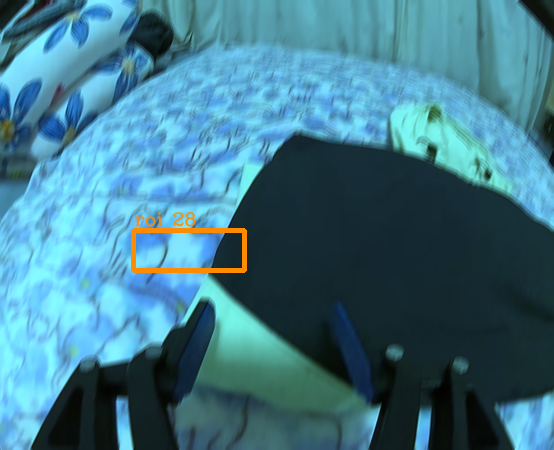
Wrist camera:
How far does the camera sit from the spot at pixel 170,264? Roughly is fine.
0.20 metres
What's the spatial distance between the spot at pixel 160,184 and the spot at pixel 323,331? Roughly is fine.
0.25 metres
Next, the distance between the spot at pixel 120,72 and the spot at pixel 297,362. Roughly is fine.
0.85 metres
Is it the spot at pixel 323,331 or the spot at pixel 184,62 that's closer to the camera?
the spot at pixel 323,331
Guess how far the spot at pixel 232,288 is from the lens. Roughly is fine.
0.16 metres
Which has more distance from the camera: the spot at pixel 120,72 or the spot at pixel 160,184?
the spot at pixel 120,72
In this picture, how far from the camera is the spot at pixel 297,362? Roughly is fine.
0.13 metres
